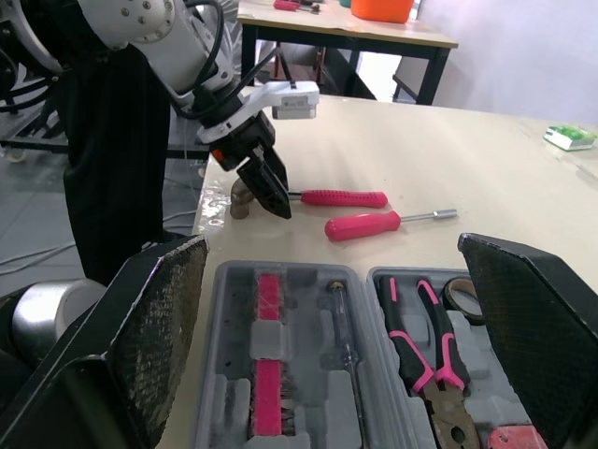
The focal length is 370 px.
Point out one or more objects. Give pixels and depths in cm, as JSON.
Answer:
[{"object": "hammer", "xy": [341, 198], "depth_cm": 41.0}]

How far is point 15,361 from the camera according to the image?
283mm

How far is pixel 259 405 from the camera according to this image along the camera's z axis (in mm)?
221

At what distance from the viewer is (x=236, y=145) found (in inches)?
13.86

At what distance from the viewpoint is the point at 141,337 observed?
0.205 ft

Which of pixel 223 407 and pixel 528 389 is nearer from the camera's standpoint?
pixel 528 389

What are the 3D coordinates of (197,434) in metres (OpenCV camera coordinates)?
(-0.058, 0.118, 0.205)

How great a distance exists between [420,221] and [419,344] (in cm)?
17.4

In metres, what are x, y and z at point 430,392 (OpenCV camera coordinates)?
(0.086, 0.110, 0.239)

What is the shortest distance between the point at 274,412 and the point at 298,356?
4.5 centimetres

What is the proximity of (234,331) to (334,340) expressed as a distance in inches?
2.90

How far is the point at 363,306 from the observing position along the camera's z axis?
288mm

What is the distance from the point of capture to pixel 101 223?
2.876 feet

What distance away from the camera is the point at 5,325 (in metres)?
0.31

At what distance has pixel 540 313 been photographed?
6.8cm

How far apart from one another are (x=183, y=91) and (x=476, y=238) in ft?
0.97

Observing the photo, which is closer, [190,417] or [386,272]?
[190,417]
